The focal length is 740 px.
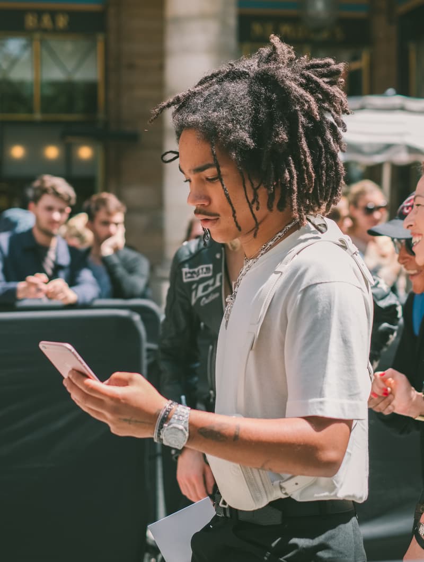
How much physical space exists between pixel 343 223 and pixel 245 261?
4.38m

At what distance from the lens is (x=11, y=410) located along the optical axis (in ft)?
12.2

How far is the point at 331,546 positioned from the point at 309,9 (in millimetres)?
8837

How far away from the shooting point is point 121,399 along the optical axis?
58.7 inches

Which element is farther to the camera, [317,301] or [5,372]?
[5,372]

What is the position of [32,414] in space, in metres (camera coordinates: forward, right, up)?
(3.75, -0.91, -0.68)

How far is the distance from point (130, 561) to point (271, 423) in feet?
8.85

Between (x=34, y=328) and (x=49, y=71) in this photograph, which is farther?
(x=49, y=71)

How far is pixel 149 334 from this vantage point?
4.54 metres

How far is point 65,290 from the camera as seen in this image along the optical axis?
4602mm

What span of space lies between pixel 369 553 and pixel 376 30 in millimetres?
10929

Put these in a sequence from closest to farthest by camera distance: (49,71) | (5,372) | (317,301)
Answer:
(317,301), (5,372), (49,71)

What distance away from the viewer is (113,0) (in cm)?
1225

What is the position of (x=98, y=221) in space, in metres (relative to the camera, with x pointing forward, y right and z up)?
(6.11, -0.94, 0.49)

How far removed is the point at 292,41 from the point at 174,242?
568 centimetres

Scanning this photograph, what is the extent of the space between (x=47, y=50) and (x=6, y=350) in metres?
9.73

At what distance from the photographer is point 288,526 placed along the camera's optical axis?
5.64 ft

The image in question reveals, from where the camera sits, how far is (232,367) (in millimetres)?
1678

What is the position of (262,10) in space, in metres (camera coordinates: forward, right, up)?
(12.60, 0.86, 4.64)

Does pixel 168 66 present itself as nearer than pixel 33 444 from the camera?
No

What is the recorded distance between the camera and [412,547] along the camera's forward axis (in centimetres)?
228

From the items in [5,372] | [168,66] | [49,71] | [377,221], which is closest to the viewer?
[5,372]

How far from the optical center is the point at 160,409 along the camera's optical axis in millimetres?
1518
